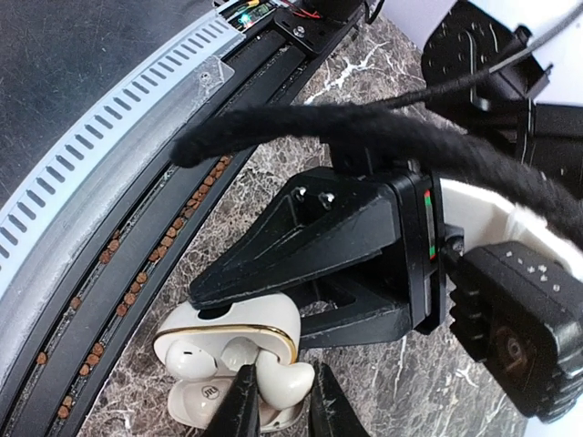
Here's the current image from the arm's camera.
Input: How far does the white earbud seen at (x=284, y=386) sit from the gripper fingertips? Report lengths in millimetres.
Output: 11 millimetres in a straight line.
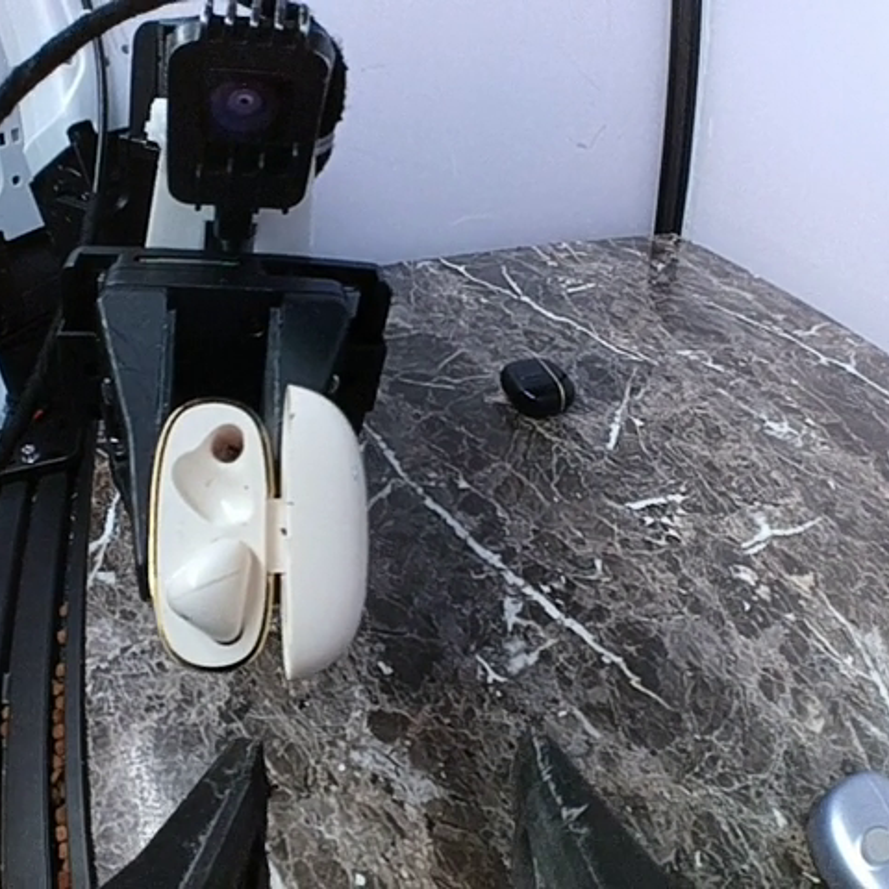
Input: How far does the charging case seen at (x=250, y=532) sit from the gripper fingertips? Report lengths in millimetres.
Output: 50 millimetres in a straight line.
